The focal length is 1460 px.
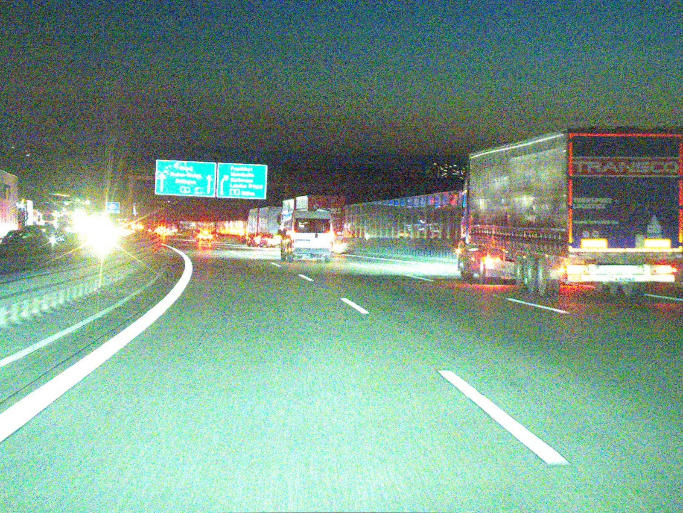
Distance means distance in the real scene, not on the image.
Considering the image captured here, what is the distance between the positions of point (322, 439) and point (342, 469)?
4.63ft

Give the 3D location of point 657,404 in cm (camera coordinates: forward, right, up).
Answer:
(1303, 281, -131)

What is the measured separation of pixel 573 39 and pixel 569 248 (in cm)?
489

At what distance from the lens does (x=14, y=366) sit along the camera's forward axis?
15959mm

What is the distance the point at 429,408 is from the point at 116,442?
3.15 metres

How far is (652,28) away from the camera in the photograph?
99.8ft

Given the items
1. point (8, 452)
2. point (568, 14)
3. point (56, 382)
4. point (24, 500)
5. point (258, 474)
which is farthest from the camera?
point (568, 14)

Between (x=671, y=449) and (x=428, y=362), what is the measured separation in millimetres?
6807

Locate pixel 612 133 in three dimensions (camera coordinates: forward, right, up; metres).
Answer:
(30.65, 5.67, 2.56)

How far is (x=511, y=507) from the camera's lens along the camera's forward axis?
8.12 m

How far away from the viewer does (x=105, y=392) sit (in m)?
13.9

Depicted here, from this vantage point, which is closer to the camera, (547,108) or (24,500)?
(24,500)

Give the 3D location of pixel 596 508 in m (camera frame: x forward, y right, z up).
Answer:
(8.07, 1.40, -1.38)

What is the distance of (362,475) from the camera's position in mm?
9169

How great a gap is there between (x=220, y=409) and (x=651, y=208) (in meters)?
19.8

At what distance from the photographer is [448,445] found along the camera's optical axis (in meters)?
10.5

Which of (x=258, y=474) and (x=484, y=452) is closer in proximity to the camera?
(x=258, y=474)

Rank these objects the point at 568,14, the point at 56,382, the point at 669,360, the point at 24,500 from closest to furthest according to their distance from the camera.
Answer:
the point at 24,500 → the point at 56,382 → the point at 669,360 → the point at 568,14

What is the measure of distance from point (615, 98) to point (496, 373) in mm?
15809

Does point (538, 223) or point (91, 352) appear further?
point (538, 223)

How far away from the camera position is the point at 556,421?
38.9ft

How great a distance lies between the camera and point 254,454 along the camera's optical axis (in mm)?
10097

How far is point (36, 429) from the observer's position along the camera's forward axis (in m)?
11.2
